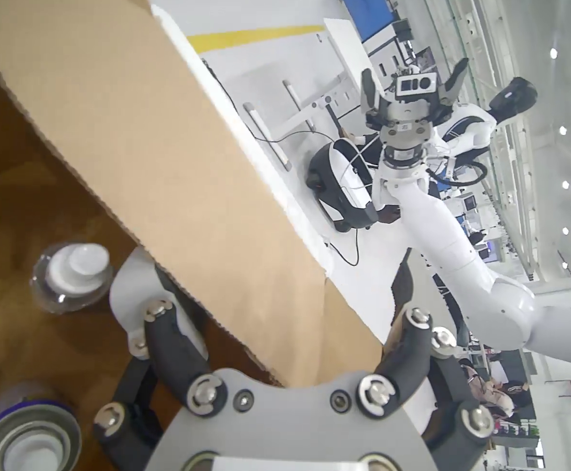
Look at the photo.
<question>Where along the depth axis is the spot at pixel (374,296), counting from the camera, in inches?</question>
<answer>88.9 in</answer>
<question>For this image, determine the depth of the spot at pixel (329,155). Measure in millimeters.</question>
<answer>1673 mm</answer>
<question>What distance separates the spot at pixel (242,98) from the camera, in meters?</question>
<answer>1.456 m</answer>
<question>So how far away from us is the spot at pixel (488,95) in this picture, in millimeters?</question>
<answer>6357 mm</answer>
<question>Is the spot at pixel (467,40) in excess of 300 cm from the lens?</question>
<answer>yes</answer>
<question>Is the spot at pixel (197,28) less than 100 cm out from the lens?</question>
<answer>no</answer>
